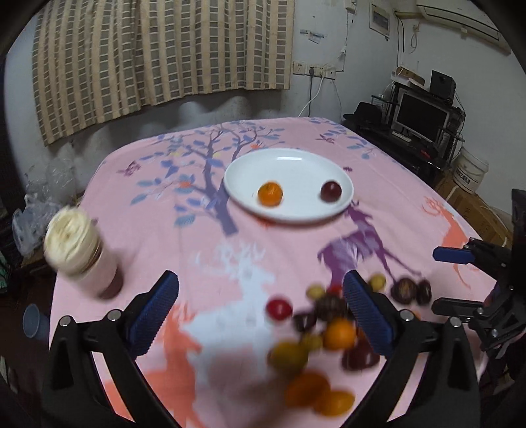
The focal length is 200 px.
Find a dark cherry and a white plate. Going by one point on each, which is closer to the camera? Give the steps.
Dark cherry: at (331, 191), depth ≈ 34.7 cm
White plate: at (300, 173), depth ≈ 44.7 cm
Comparison: 34.7 < 44.7
Answer: dark cherry
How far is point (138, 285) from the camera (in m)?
0.232
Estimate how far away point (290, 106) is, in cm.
113.1
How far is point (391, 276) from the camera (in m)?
0.254
